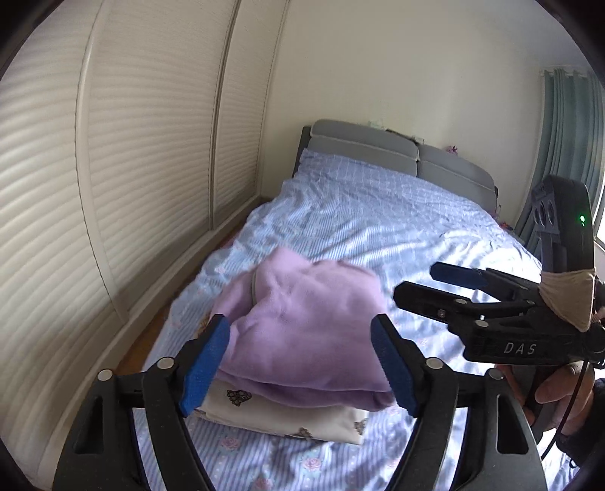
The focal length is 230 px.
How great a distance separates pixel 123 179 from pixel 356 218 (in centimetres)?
85.3

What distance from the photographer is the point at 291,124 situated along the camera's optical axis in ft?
6.163

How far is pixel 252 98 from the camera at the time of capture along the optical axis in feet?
4.812

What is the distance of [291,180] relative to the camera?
1.158m

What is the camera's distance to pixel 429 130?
1664 mm

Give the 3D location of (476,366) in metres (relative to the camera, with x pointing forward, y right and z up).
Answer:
(0.298, 0.325, -0.201)

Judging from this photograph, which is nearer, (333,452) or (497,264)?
(333,452)

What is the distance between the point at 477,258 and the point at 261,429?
0.860m

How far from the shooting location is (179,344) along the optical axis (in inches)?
11.50

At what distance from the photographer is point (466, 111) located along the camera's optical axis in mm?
1465

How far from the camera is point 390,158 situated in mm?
1611

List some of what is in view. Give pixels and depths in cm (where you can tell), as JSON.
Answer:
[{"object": "grey padded headboard", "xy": [382, 147], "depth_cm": 162.3}, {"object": "lilac garment", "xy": [303, 329], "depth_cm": 18.4}, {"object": "teal curtain", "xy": [567, 128]}, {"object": "bed", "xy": [397, 215]}]

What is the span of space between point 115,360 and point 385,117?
2478 mm

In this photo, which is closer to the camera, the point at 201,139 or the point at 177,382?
the point at 177,382

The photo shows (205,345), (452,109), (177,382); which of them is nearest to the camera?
(177,382)

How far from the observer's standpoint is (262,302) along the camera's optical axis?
19.3cm

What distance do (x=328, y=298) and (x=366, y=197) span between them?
0.966m

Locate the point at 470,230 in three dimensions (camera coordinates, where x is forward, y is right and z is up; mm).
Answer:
(956, 884, 136)
